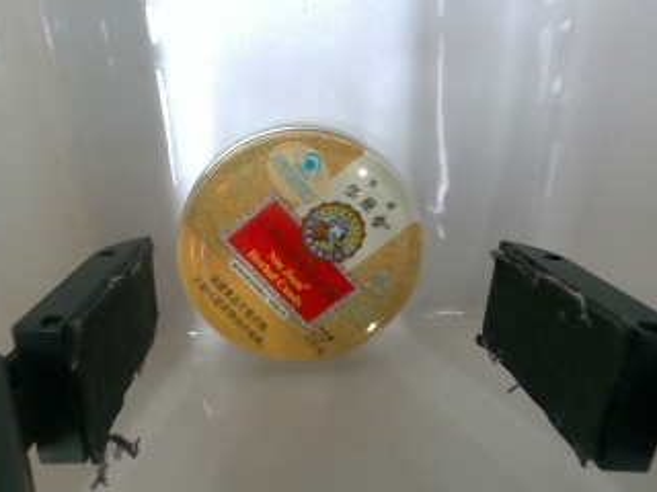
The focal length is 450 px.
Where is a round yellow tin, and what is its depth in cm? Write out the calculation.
Pixel: (300, 240)
Edges: (179, 242), (421, 242)
Apparent size = 421 - 179 = 242 px
True size ~ 6.7 cm
Depth = focal length * true size / apparent size = 450 * 6.7 / 242 = 12.5 cm
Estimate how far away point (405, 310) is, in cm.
16.6
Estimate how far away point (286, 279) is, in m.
0.13
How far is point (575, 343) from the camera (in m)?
0.07
